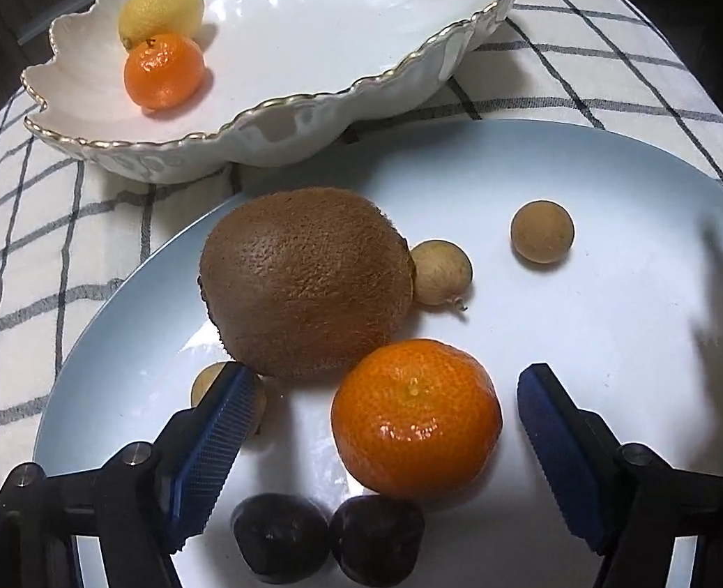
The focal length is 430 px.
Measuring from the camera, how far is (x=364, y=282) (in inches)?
4.45

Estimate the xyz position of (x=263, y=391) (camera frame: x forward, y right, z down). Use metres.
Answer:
(0.136, -0.032, 0.032)

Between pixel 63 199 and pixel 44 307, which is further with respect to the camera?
pixel 63 199

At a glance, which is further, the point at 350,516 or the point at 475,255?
the point at 475,255

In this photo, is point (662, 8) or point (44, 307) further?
point (662, 8)

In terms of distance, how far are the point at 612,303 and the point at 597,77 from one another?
0.473ft

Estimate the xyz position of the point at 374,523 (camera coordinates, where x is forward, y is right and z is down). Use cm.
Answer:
(10.3, 0.3, 6.1)

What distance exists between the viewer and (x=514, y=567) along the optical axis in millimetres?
112

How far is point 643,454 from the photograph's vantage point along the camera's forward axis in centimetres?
6.6

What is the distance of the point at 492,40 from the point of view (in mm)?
216

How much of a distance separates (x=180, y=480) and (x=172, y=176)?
0.396 ft

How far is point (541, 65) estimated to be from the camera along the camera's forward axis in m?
0.203

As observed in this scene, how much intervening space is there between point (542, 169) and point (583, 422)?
0.114 meters

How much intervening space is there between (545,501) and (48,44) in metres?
0.987

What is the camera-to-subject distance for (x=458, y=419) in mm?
96

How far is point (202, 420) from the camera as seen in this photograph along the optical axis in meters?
0.087

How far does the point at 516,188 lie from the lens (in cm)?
16.1

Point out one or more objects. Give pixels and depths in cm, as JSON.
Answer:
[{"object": "kiwi", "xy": [308, 282], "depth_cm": 10.9}, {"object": "mandarin", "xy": [416, 418], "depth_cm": 9.8}]
